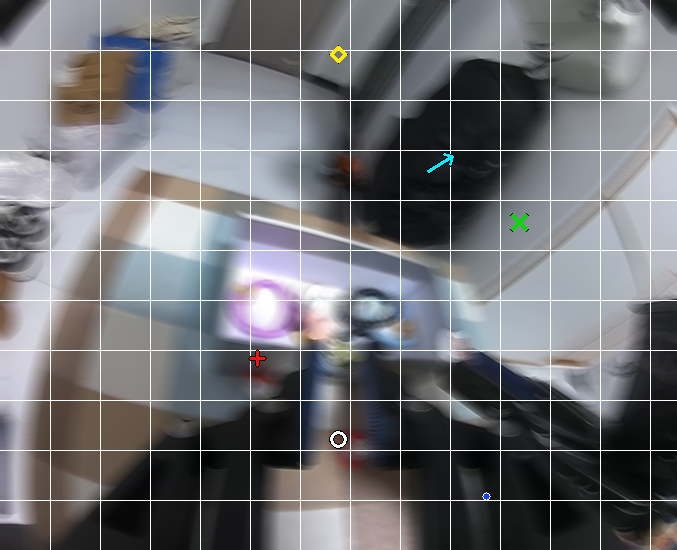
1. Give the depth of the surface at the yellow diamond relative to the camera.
Approximately 1.786 m.
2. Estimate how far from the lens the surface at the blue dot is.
Approximately 0.049 m.
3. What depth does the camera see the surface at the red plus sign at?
Approximately 0.159 m.
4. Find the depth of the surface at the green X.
Approximately 0.422 m.
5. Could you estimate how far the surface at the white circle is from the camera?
Approximately 0.190 m.
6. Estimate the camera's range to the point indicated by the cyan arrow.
Approximately 0.426 m.
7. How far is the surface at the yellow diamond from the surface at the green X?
Approximately 2.159 m.
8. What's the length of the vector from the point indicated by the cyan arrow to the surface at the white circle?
Approximately 0.440 m.
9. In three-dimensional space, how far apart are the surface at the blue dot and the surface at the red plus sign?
Approximately 0.139 m.
